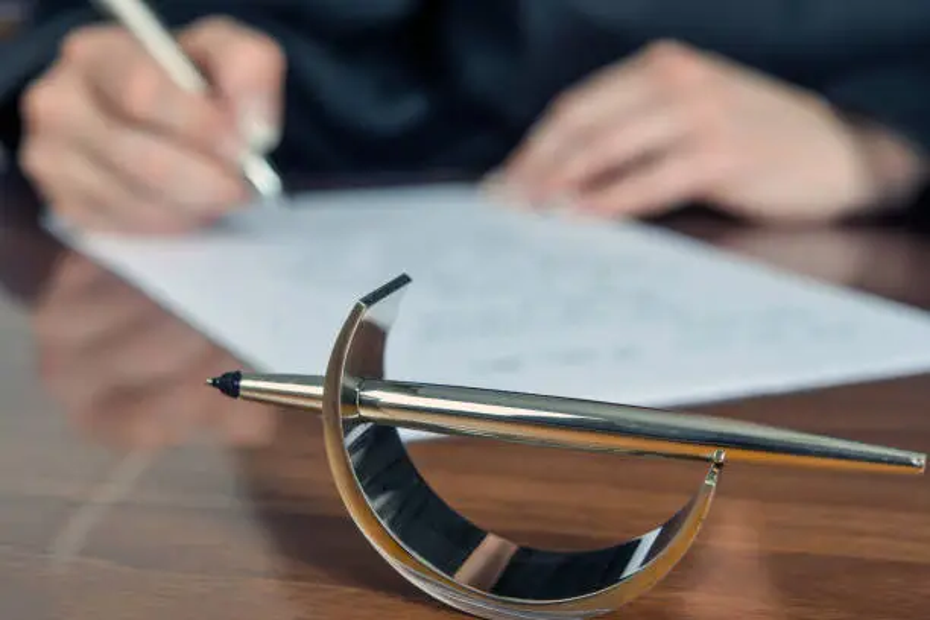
Question: Measure the width of the pen @ (x=572, y=426) from the image.
Answer: about 0.8 cm

Question: I'd like the distance from the camera to the pen @ (x=572, y=426).
Answer: about 35.0 cm

Question: Sanity check: how long is the pen @ (x=572, y=426) really?
Answer: about 14.0 cm

